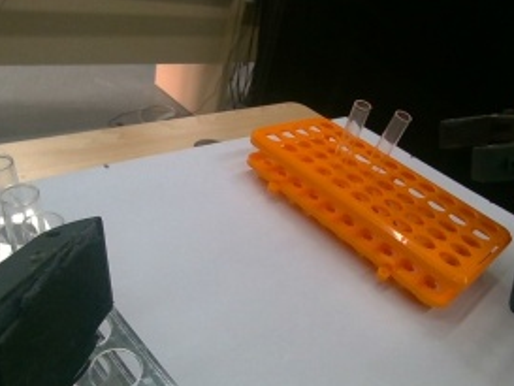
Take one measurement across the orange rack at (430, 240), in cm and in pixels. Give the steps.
Physical span ≈ 24.0 cm
Edges: (251, 135), (479, 275)
Span in pixels = √((479 - 251)² + (275 - 135)²) = 268 px
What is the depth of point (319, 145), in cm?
42.4
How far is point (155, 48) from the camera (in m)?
1.586
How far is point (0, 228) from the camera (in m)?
0.192
